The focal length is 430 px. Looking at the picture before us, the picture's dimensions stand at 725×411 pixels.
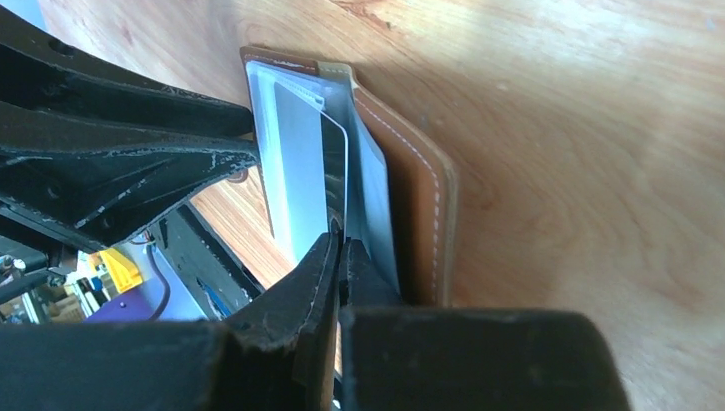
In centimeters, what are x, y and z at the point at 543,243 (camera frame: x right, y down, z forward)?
(4.8, 1.0, 11.5)

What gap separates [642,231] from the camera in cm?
9.4

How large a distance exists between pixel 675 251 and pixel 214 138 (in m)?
0.159

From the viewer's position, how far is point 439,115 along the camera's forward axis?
0.124 metres

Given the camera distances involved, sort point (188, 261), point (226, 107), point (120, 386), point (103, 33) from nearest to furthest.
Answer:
point (120, 386) < point (226, 107) < point (103, 33) < point (188, 261)

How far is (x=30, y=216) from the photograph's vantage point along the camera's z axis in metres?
0.158

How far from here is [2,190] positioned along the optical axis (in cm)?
14.4

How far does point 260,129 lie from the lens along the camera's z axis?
0.611 ft

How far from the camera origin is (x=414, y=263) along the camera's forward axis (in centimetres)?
14.0

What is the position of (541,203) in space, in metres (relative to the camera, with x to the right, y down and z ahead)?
(0.046, -0.001, 0.111)

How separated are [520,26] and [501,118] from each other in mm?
23

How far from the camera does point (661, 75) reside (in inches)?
3.17

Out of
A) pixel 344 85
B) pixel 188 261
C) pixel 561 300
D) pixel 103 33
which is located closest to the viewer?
pixel 561 300

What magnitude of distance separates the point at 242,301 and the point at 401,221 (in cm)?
24.5

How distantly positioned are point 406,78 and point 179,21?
168 millimetres

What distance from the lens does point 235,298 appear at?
0.354m

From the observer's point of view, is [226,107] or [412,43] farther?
[226,107]

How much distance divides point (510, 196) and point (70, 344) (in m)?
0.105

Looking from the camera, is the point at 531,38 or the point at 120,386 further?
the point at 531,38

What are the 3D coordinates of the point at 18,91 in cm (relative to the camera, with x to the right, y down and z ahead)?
(-12.9, -4.3, 15.7)

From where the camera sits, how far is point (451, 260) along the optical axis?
13.9cm

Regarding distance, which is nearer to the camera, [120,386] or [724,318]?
[120,386]

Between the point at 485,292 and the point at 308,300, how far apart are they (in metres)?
0.071
